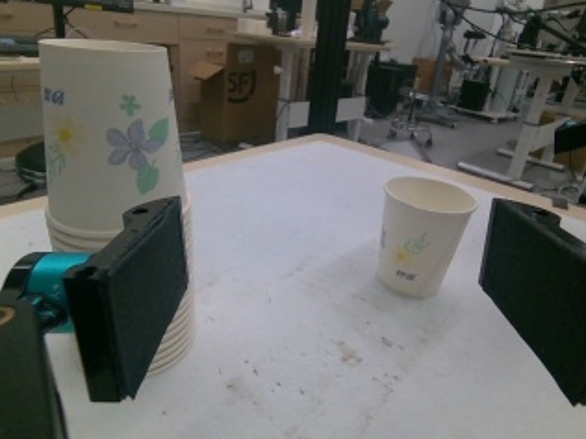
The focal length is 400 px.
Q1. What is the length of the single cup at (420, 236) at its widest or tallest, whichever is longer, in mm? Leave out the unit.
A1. 98

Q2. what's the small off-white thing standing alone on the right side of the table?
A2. a paper cup

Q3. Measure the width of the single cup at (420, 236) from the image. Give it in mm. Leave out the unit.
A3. 61

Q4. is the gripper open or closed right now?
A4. open

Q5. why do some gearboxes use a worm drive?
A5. It gives a large speed reduction in a compact space and often resists being back-driven.

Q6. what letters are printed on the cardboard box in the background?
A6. SF

